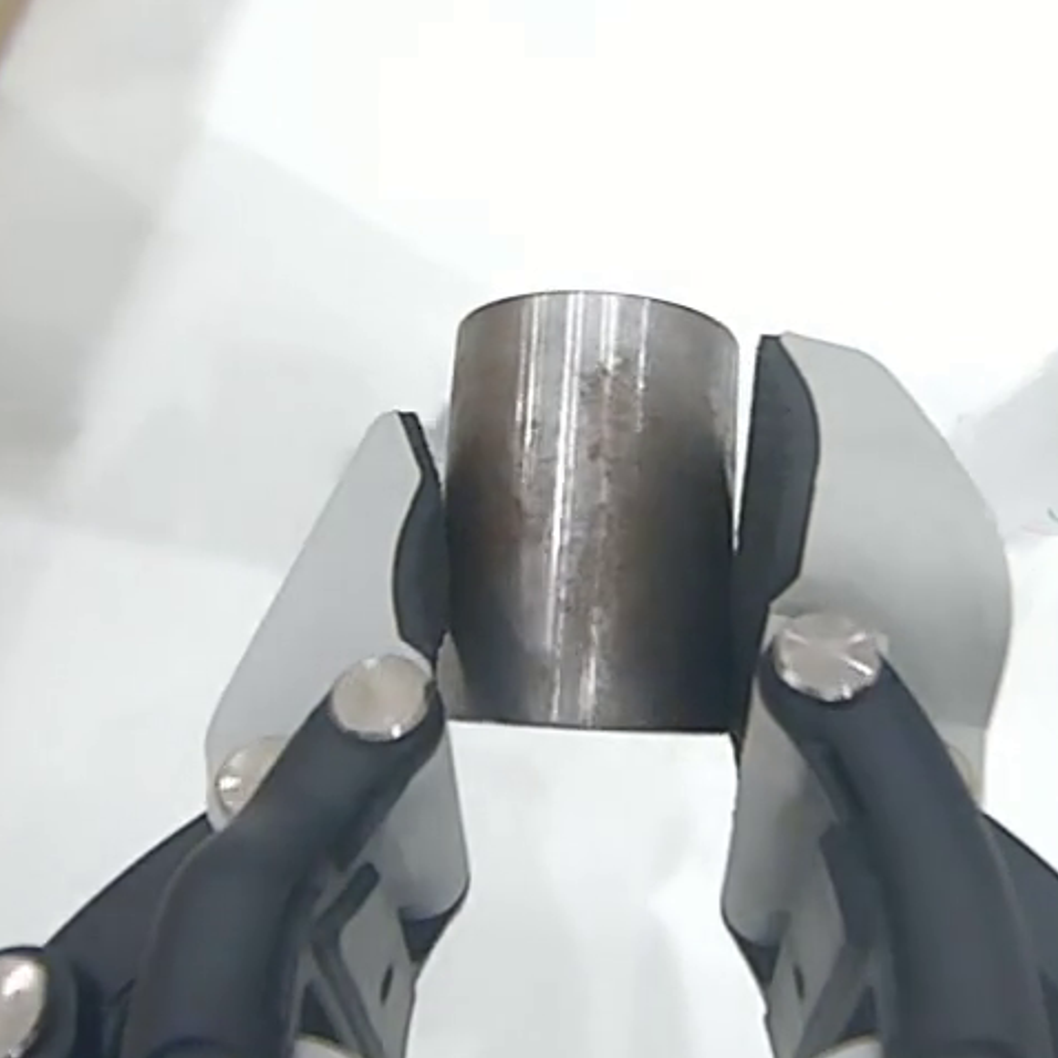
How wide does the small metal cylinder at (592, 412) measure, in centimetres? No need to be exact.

3

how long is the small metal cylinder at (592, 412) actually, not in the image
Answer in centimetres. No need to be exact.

4

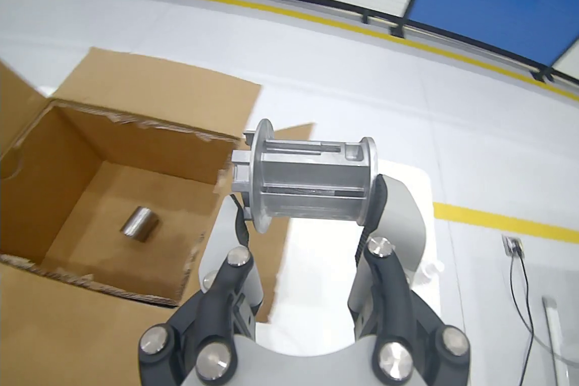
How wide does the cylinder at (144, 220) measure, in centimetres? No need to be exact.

4

